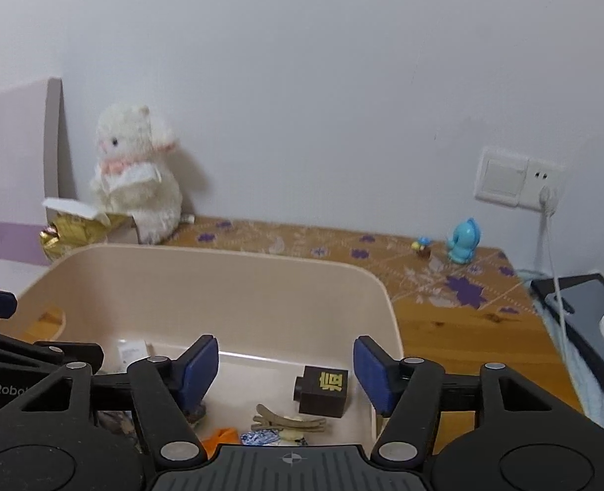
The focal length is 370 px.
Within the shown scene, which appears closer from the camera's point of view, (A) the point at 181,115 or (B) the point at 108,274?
(B) the point at 108,274

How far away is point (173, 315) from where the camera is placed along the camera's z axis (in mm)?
347

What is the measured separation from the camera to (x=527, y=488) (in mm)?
41

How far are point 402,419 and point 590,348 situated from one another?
568 mm

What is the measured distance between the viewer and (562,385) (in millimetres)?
322

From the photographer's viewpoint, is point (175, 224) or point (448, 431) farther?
point (175, 224)

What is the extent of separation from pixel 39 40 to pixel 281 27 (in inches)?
19.79

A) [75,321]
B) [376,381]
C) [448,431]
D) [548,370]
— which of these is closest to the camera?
[376,381]

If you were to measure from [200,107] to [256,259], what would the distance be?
37.7cm

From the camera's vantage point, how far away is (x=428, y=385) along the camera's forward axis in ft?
0.269

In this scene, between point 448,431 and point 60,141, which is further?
point 60,141

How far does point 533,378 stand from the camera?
13.29 inches

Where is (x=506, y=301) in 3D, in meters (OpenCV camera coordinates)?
(0.293, 0.077, 0.467)

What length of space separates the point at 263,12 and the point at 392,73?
0.719 ft

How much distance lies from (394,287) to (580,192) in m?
0.428

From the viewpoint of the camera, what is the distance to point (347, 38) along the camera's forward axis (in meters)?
0.493

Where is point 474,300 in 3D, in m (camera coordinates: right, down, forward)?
(0.239, 0.074, 0.469)

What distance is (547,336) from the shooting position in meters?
0.398

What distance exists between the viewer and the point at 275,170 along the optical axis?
1.997 feet

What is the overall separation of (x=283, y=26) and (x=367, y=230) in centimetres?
36.7

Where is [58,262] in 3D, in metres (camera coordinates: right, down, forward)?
(-0.225, 0.013, 0.288)

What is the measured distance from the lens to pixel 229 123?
579mm

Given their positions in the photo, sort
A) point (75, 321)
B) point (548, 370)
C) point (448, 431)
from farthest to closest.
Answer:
point (548, 370), point (75, 321), point (448, 431)
